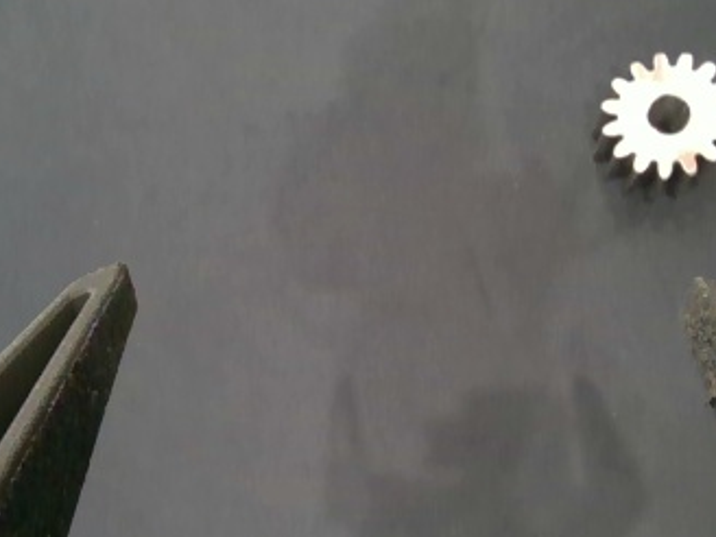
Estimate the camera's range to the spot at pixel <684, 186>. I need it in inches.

12 inches

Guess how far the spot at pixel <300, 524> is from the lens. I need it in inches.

13 inches

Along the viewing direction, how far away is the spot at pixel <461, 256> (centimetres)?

32 centimetres

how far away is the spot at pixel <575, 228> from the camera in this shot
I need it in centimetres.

31 centimetres

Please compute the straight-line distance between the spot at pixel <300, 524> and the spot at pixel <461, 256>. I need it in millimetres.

143 millimetres

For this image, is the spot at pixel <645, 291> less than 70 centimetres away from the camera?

yes

